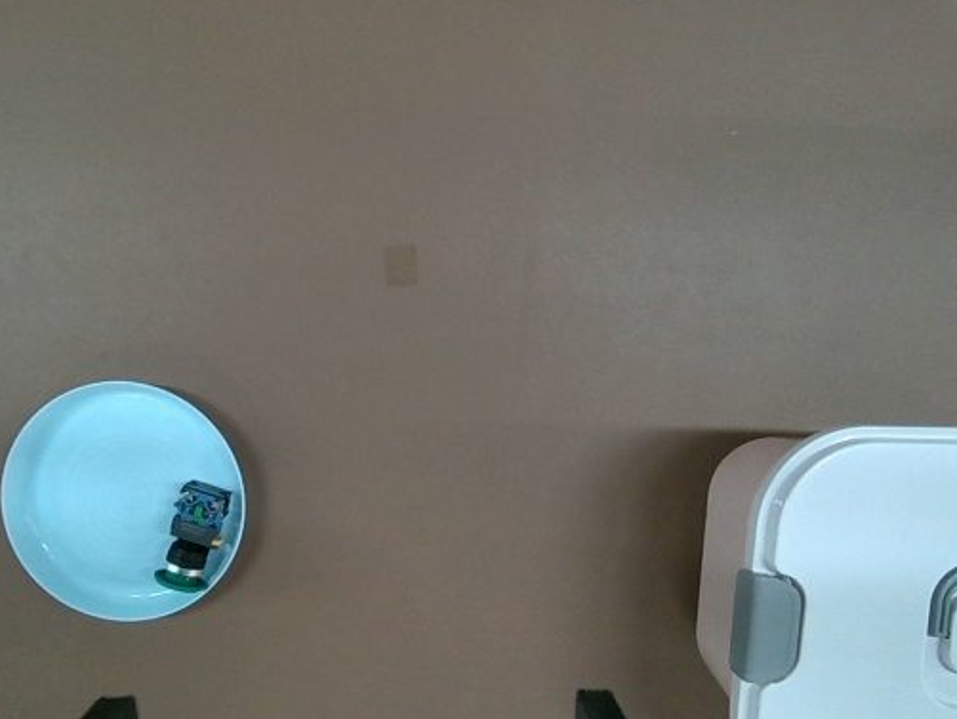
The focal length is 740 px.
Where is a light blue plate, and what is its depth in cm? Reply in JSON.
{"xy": [100, 464], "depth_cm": 57.0}
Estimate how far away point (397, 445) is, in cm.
57.2
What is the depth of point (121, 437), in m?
0.57
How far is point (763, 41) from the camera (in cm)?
53.9
